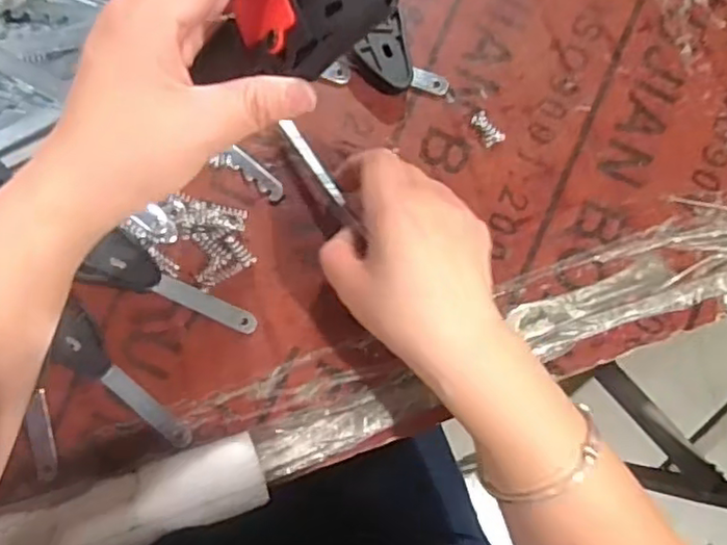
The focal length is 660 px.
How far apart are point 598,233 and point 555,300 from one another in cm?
5.1

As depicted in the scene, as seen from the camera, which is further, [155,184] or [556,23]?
[556,23]

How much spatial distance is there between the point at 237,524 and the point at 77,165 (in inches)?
13.83

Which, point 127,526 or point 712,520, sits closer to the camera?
point 127,526

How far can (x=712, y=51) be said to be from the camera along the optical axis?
47.5 centimetres

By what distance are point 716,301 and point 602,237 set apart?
8.2cm

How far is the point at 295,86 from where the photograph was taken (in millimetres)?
284

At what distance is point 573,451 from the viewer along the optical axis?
1.093ft

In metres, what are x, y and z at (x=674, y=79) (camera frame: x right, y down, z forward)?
(0.196, -0.122, 0.468)

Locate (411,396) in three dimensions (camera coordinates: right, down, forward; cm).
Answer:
(2.6, 7.5, 39.7)

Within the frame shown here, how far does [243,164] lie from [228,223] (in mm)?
40

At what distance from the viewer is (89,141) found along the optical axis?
0.844ft

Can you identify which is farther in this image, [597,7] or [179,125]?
[597,7]

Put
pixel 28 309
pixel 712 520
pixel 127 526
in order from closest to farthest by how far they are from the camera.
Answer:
pixel 28 309 → pixel 127 526 → pixel 712 520

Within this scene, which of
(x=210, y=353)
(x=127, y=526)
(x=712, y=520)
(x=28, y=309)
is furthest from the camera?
(x=712, y=520)

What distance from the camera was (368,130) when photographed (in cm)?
42.9

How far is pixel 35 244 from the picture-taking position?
25.3 centimetres

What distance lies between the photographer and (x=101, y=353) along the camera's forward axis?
36.6 cm

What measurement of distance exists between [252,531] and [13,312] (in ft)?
1.071

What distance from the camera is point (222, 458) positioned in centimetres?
36.5

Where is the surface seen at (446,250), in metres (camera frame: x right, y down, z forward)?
(0.040, -0.010, 0.348)

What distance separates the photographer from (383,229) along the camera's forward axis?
1.125ft

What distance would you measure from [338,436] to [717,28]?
0.363 metres
